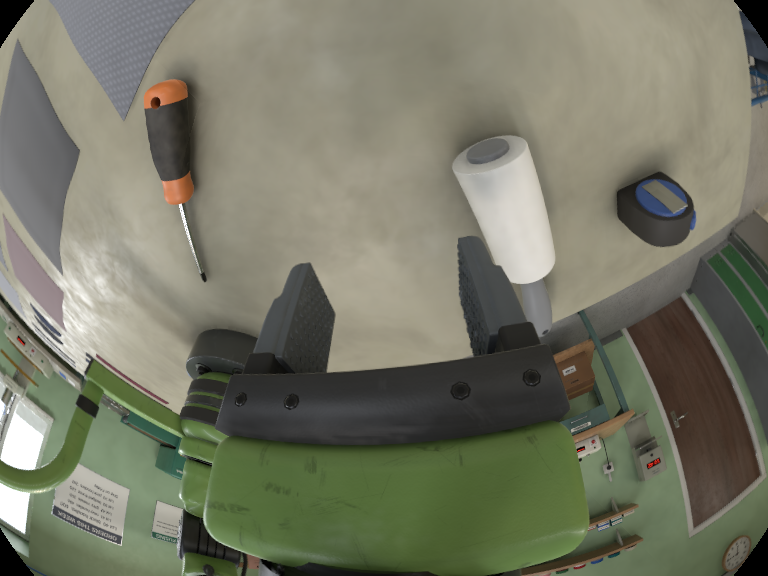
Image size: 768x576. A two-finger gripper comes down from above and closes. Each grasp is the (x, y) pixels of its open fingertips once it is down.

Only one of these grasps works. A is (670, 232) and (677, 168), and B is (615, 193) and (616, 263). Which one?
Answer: A

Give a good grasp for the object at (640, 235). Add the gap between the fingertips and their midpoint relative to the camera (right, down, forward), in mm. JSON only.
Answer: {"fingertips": [[634, 246], [686, 179]], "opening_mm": 89, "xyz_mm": [250, -67, 147]}

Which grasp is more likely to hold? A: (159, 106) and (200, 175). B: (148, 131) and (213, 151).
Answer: B

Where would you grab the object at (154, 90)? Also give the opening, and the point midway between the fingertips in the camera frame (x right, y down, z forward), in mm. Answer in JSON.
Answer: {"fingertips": [[156, 180], [212, 128]], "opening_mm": 80, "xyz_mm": [-160, -104, 155]}

